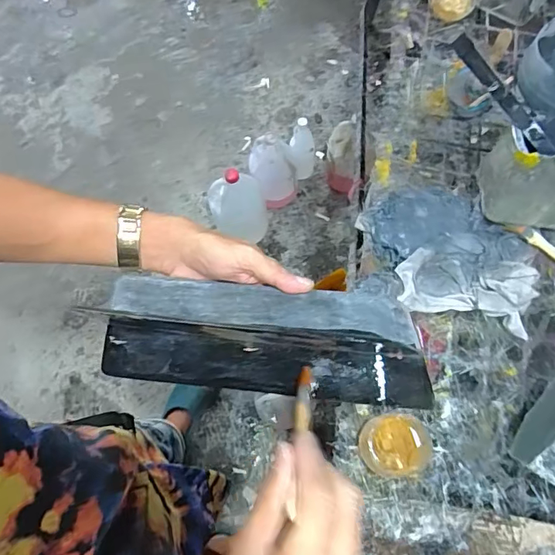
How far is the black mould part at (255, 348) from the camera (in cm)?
39.5
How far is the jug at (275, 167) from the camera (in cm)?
150.4
